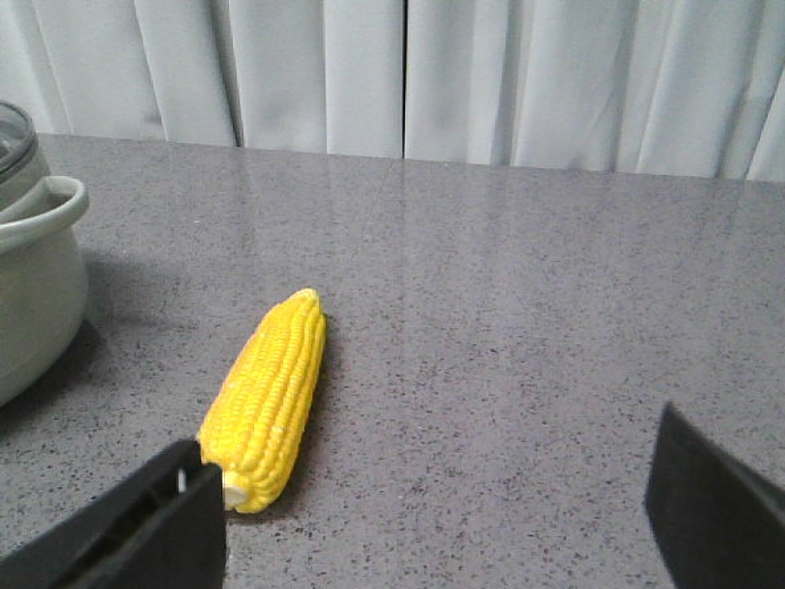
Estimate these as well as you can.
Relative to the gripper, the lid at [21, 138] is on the left.
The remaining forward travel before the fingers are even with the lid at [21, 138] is 303 mm.
